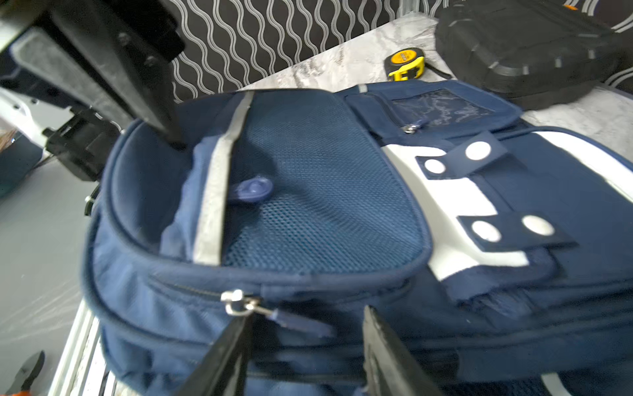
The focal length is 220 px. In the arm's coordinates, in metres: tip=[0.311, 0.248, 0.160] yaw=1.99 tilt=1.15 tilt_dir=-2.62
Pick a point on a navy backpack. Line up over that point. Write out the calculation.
Navy backpack: pixel (392, 197)
Where the gripper would land: (309, 321)
Gap right in the picture ~ 0.048 m
Gap up in the picture ~ 0.064 m
Picture right, in the arm's axes = (cos(yaw), sin(yaw)) = (cos(1.99), sin(1.99)) = (-0.407, 0.913)
Picture up, in the arm's axes = (-sin(yaw), cos(yaw)) = (-0.913, -0.407)
Move = gap right * picture right + gap up * picture up = 0.048 * (-0.407, 0.913) + 0.064 * (-0.913, -0.407) = (-0.078, 0.018) m
Goal = tip + move = (0.311, 0.248) + (-0.078, 0.018) = (0.233, 0.266) m
Length of the move = sqrt((-0.078)**2 + 0.018**2) = 0.080 m
Lined up to begin with (within 0.02 m)? 0.080 >= 0.02, so no
